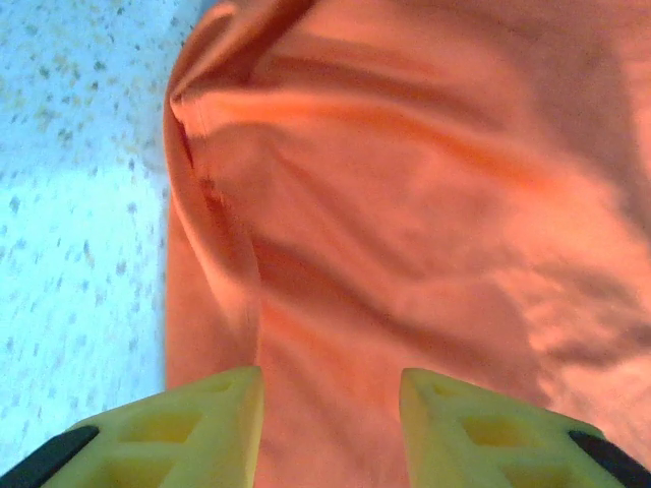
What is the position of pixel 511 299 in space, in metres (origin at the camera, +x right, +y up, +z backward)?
(0.104, -0.031, -0.221)

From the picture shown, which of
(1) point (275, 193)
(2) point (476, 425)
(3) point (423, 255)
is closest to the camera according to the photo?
(2) point (476, 425)

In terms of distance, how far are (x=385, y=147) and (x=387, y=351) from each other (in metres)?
0.098

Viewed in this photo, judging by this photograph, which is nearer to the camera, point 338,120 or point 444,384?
point 444,384

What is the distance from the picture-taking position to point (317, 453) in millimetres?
193

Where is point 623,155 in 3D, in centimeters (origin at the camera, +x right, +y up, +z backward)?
(17.8, 5.3, -23.5)

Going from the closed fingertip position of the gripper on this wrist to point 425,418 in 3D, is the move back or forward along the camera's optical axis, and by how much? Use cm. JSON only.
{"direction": "back", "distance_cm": 2.3}

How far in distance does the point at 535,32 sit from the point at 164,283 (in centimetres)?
21.2

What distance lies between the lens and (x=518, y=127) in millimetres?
198

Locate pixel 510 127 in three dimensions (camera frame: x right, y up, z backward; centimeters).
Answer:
(9.2, 5.8, -19.5)

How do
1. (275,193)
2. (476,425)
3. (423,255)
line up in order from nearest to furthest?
1. (476,425)
2. (275,193)
3. (423,255)

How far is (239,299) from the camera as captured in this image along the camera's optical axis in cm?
15.2

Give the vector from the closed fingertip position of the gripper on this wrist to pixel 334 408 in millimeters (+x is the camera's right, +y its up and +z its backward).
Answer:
(3, -46, -99)

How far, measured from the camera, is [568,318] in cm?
24.1

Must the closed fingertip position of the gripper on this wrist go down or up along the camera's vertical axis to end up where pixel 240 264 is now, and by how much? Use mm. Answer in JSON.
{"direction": "up", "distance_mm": 26}

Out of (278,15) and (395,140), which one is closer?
(278,15)

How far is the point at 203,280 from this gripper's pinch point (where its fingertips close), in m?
0.086

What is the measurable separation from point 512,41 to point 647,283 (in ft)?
0.631

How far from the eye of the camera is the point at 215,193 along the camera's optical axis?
0.152 meters

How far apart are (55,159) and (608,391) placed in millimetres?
343

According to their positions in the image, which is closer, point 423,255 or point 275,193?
point 275,193

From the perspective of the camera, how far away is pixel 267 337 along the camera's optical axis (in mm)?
175

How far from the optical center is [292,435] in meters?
0.186

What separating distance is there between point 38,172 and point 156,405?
10.7cm

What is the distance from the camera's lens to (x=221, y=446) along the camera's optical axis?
0.202 feet

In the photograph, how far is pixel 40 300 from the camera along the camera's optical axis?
14.1cm

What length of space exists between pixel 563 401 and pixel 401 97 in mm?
220
